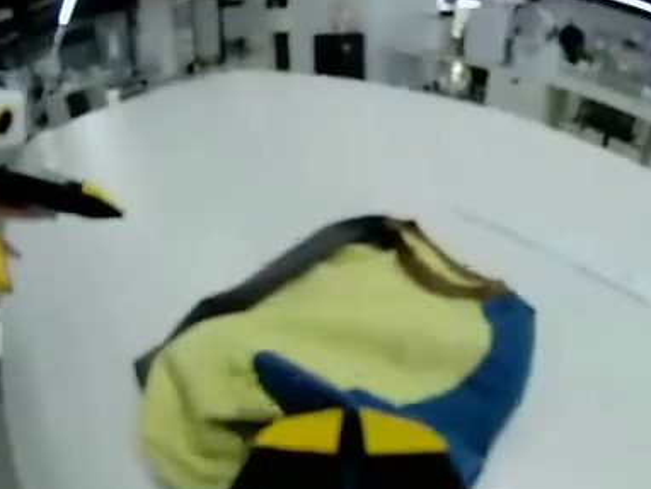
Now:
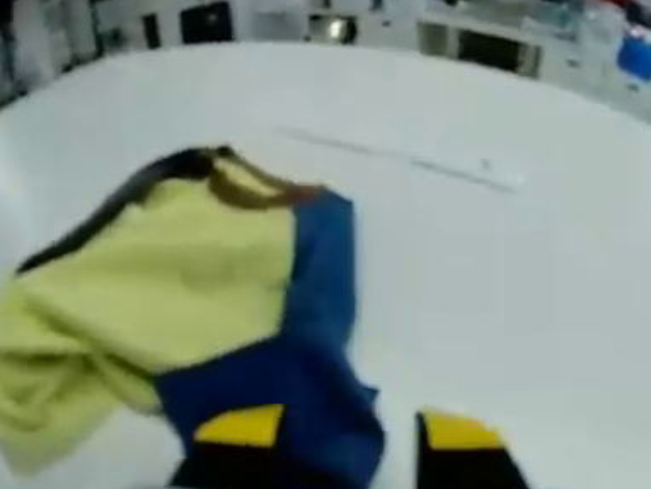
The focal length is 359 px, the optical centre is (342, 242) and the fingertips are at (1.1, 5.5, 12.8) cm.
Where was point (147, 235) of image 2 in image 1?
[340, 302]
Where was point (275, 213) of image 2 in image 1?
[461, 304]
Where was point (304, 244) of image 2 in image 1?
[494, 343]
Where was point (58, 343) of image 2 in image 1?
[255, 403]
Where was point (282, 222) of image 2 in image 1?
[469, 315]
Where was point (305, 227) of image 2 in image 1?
[492, 326]
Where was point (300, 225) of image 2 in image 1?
[488, 323]
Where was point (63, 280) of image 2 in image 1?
[257, 334]
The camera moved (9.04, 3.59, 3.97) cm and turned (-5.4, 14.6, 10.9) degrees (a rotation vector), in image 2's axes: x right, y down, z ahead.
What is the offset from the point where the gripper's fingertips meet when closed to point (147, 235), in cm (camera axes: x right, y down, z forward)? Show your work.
Same point in image 1: (340, 302)
Lens distortion: too large to triangulate
Estimated depth ≈ 26.2 cm
Right of the camera ≈ -15.9 cm
Down from the camera ≈ -0.6 cm
From the fingertips = (right, down, depth) - fingertips = (-15.9, -0.6, 26.2) - (1.1, 5.5, 12.8) = (-17.0, -6.1, 13.4) cm
Between the fingers? no
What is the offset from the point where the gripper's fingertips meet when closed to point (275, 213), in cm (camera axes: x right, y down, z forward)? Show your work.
Same point in image 1: (461, 304)
Lens distortion: too large to triangulate
Estimated depth ≈ 30.1 cm
Right of the camera = (x - centre x) · depth / focal length = (275 - 342) · 30.1 / 359 = -5.6 cm
Down from the camera = (y - centre y) · depth / focal length = (213 - 242) · 30.1 / 359 = -2.4 cm
From the fingertips = (right, down, depth) - fingertips = (-5.6, -2.4, 30.1) - (1.1, 5.5, 12.8) = (-6.7, -7.9, 17.3) cm
Between the fingers? no
